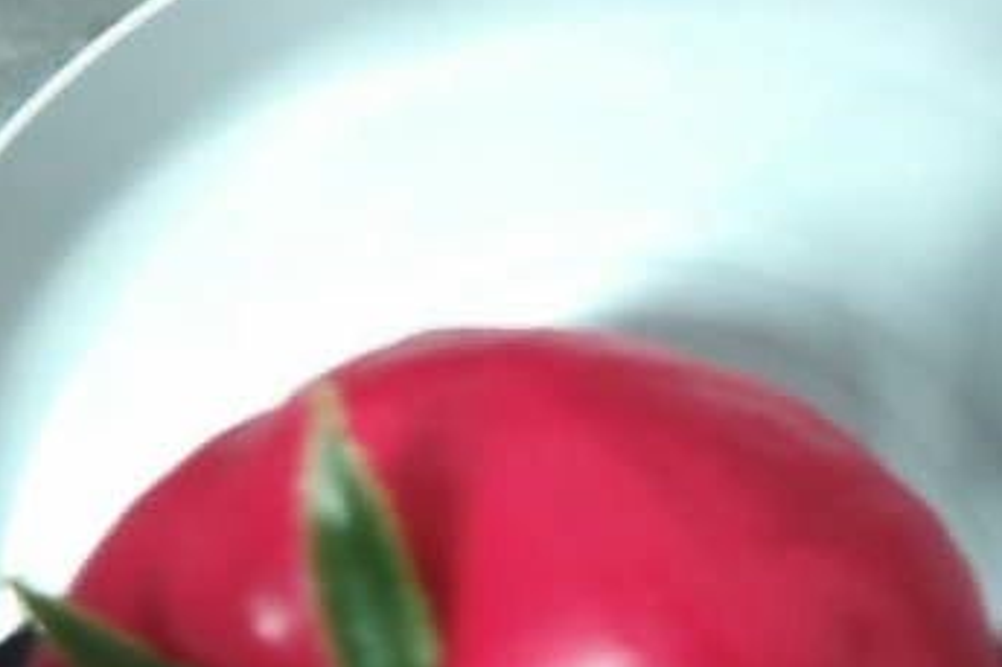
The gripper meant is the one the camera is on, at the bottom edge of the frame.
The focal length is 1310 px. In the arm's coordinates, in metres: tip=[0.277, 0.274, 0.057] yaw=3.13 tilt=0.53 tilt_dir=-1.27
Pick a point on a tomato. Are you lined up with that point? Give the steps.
Tomato: at (697, 610)
Spot straight below the gripper: (540, 661)
Offset right in the image ≈ 0.017 m
Offset up in the image ≈ 0.007 m
Image right, in the arm's axes = (cos(yaw), sin(yaw)) = (cos(3.13), sin(3.13)) = (-1.000, 0.012)
Image up, in the arm's axes = (-sin(yaw), cos(yaw)) = (-0.012, -1.000)
Move = offset right × image right + offset up × image up = 0.017 × (-1.000, 0.012) + 0.007 × (-0.012, -1.000) = (-0.017, -0.007) m
Target = tip + move = (0.277, 0.274) + (-0.017, -0.007) = (0.260, 0.267) m
Length of the move = √((-0.017)² + (-0.007)²) = 0.018 m
Lined up (within 0.02 m)? 0.018 < 0.02, so yes
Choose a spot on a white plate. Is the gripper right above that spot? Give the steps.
White plate: at (828, 123)
Spot straight below the gripper: (540, 661)
Offset right in the image ≈ 0.028 m
Offset up in the image ≈ 0.057 m
Image right, in the arm's axes = (cos(yaw), sin(yaw)) = (cos(3.13), sin(3.13)) = (-1.000, 0.012)
Image up, in the arm's axes = (-sin(yaw), cos(yaw)) = (-0.012, -1.000)
Move = offset right × image right + offset up × image up = 0.028 × (-1.000, 0.012) + 0.057 × (-0.012, -1.000) = (-0.029, -0.057) m
Target = tip + move = (0.277, 0.274) + (-0.029, -0.057) = (0.248, 0.217) m
Length of the move = √((-0.029)² + (-0.057)²) = 0.064 m
Lined up (within 0.02 m)? 0.064 ≥ 0.02, so no
